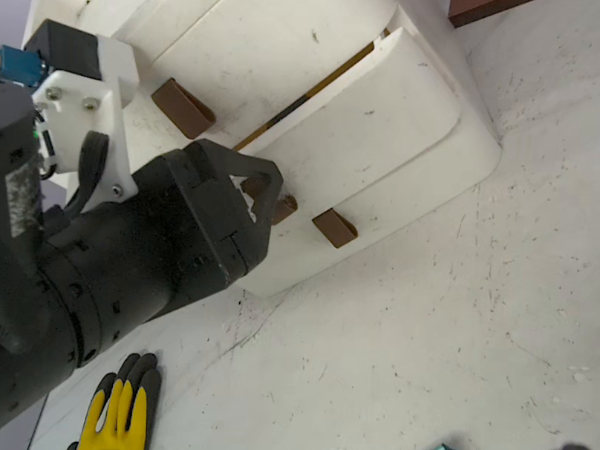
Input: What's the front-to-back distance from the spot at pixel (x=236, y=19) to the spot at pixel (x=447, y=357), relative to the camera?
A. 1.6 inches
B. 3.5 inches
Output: B
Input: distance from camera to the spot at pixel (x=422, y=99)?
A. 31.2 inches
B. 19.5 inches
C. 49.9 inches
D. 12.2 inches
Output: D
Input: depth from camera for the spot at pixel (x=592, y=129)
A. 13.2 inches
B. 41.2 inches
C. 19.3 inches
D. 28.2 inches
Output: A
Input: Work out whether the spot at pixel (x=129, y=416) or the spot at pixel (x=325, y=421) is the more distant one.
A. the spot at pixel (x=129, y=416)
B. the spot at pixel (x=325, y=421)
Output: A
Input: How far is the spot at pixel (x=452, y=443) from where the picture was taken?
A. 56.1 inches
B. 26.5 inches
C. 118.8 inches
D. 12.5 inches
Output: D
